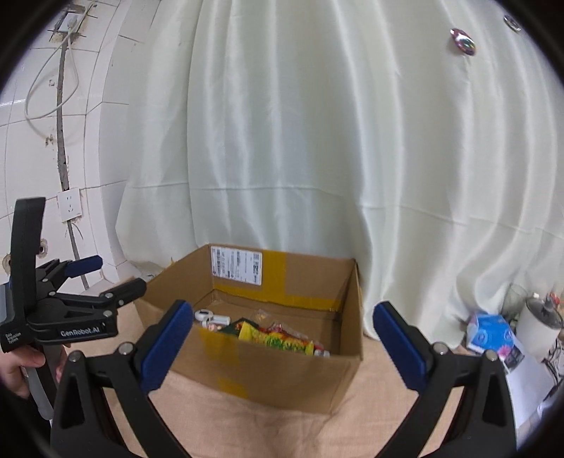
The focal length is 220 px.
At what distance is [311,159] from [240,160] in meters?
0.138

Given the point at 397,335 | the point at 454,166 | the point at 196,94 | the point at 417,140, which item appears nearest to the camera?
the point at 397,335

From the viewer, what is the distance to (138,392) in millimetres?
42

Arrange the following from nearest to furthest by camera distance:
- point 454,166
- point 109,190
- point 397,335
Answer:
point 397,335, point 454,166, point 109,190

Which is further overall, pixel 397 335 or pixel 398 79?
pixel 398 79

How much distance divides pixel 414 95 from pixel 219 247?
1.652 ft

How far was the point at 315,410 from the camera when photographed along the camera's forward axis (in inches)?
9.56

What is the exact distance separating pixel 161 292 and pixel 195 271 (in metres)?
0.107

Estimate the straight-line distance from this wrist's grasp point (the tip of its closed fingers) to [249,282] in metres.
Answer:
0.362

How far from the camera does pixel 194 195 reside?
1.397ft

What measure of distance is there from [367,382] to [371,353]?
0.073 meters

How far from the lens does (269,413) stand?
0.824ft

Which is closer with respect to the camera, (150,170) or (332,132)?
(332,132)

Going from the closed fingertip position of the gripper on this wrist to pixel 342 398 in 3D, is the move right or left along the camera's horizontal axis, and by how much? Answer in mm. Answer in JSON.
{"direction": "right", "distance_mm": 79}

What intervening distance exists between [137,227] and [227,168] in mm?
275

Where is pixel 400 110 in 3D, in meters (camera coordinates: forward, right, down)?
(0.278, 0.198, -0.215)

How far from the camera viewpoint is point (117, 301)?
0.440ft

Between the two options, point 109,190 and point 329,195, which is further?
point 109,190

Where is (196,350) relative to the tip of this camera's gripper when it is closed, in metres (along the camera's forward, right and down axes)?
(0.119, -0.120, 0.117)

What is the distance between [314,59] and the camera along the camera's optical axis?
283mm

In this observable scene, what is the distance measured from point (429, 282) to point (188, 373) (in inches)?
18.26

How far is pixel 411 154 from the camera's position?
300mm

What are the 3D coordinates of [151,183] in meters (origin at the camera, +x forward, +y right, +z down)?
(0.390, -0.283, -0.117)

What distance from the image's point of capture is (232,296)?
504mm

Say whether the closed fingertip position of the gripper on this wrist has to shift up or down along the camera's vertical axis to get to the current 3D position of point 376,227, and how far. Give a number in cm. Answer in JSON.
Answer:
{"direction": "up", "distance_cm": 5.3}

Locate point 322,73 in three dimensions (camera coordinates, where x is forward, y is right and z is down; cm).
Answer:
(28.4, 6.7, -28.2)

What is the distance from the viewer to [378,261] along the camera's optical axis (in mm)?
337
